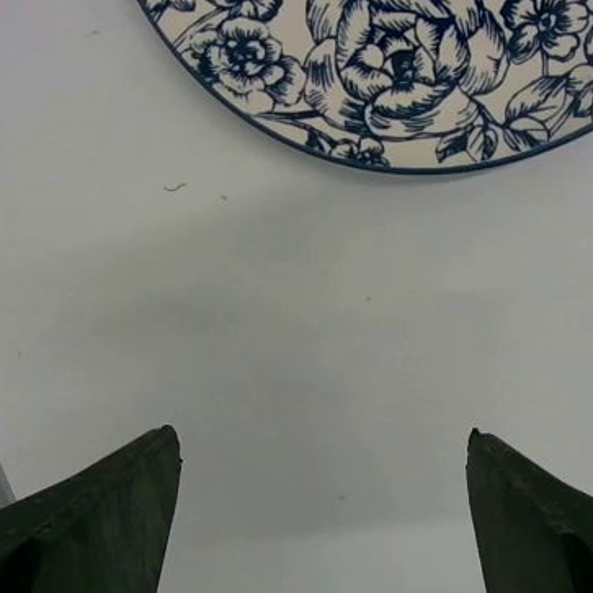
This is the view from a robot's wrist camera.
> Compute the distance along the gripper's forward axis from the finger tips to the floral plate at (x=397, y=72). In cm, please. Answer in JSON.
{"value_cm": 12.4}
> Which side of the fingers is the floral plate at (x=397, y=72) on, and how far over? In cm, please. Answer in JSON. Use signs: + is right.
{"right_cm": 2.3}
